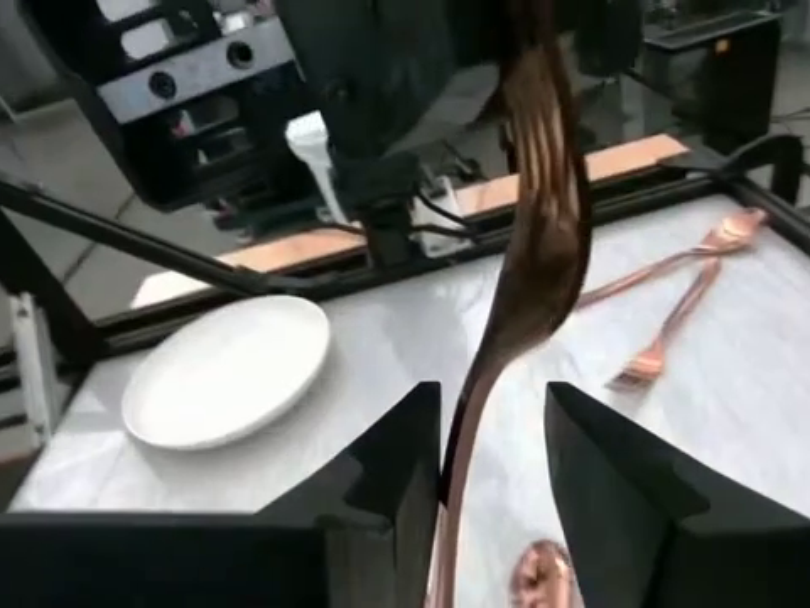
**Along the approach direction, how far is the copper utensil at pixel x=642, y=370 past the fingertips? In centimeters, please. Answer in JSON.**
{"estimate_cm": 27.2}

**Is the gripper to the left of the copper utensil at pixel x=642, y=370 in the image? Answer in JSON.**
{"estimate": true}

